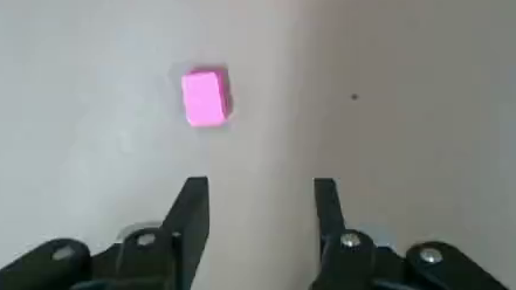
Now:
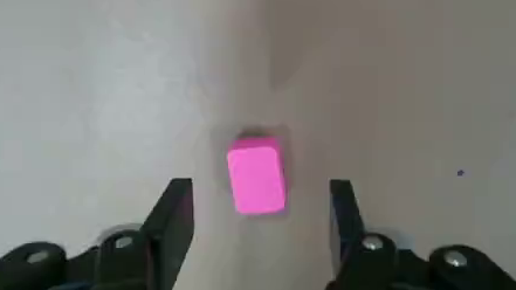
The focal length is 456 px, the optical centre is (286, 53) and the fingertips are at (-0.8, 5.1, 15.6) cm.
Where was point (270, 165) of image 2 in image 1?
[213, 87]
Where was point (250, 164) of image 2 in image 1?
[199, 86]
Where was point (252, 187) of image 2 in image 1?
[200, 104]
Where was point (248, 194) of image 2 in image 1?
[197, 110]
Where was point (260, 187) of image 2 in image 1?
[206, 103]
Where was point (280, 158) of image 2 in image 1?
[220, 82]
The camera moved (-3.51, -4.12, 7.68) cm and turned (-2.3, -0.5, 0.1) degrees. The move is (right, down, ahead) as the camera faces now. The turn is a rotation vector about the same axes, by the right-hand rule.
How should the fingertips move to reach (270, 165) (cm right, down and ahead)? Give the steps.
Match in image 1: (213, 87)
Lens distortion: small
With the camera's turn undone = (213, 87) rotated by (2.3, 0.5, -0.1) degrees = (217, 69)
Parallax in y = 69 - 165 = -96 px
Pixels from centre = 69 - 53 = 16 px
Depth = (focal length * move down - pixels from centre * move ahead) / parallax = (456 * (-4.12) - 16 * 7.68) / (-96) = (-1878.72 - 122.88) / (-96) = -2001.6 / (-96) = 20.8 cm
Right of the camera = (x - centre x) * depth / focal length = (270 - 286) * 20.8 / 456 = -0.7 cm
Down from the camera = (y - centre y) * depth / focal length = (165 - 53) * 20.8 / 456 = 5.1 cm
From the fingertips = (right, down, depth) - fingertips = (-0.7, 5.1, 20.8) - (-0.8, 5.1, 15.6) = (0.1, 0.0, 5.2) cm
Between the fingers? no
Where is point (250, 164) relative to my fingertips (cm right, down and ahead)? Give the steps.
Match in image 1: (199, 86)
Lens distortion: small
With the camera's turn undone = (199, 86) rotated by (2.3, 0.5, -0.1) degrees = (203, 68)
Parallax in y = 68 - 164 = -96 px
Pixels from centre = 68 - 53 = 15 px
Depth = (focal length * move down - pixels from centre * move ahead) / parallax = (456 * (-4.12) - 15 * 7.68) / (-96) = (-1878.72 - 115.2) / (-96) = -1993.92 / (-96) = 20.8 cm
Right of the camera = (x - centre x) * depth / focal length = (250 - 286) * 20.8 / 456 = -1.6 cm
Down from the camera = (y - centre y) * depth / focal length = (164 - 53) * 20.8 / 456 = 5.1 cm
From the fingertips = (right, down, depth) - fingertips = (-1.6, 5.1, 20.8) - (-0.8, 5.1, 15.6) = (-0.8, 0.0, 5.2) cm
Between the fingers? no
